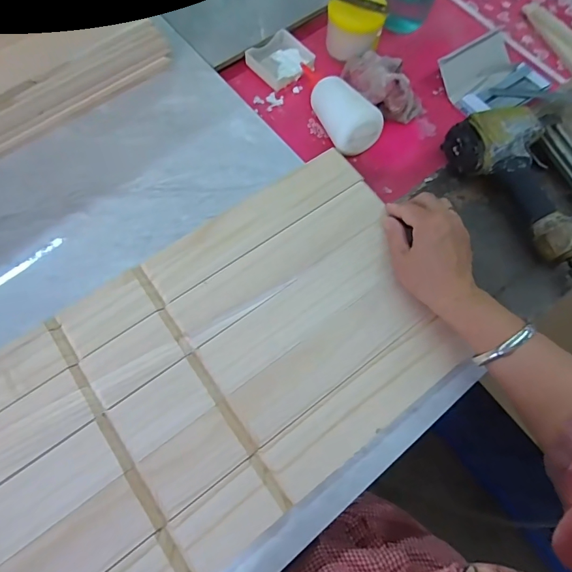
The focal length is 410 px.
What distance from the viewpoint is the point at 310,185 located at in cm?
47.7

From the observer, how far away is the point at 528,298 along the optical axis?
0.46 m

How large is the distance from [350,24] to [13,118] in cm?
43.7

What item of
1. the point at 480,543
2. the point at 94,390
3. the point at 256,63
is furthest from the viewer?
the point at 480,543

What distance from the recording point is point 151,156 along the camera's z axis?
0.50 m

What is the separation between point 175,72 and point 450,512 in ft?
3.41

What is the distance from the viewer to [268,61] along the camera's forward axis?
583 mm

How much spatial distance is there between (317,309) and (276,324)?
0.154ft

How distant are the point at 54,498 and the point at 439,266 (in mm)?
414

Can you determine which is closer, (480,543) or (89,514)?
(89,514)

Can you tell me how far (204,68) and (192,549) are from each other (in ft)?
1.83

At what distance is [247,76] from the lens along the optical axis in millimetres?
572

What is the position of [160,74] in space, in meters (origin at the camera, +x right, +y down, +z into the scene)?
(-0.167, -0.280, 0.541)

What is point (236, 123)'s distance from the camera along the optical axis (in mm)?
523

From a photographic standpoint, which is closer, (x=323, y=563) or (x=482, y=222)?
(x=323, y=563)

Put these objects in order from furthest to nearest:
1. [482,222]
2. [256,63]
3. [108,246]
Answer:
[256,63] → [482,222] → [108,246]

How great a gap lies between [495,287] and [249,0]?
54.1 centimetres

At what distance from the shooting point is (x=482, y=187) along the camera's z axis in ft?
1.68

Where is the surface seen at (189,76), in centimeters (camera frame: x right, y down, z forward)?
(-12.9, -27.9, 54.2)

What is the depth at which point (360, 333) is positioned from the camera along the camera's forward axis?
16.59 inches

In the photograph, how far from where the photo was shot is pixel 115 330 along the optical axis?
41.9 centimetres

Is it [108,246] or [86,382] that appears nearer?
[86,382]

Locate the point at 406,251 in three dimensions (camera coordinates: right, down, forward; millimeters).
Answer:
(123, -36, 418)
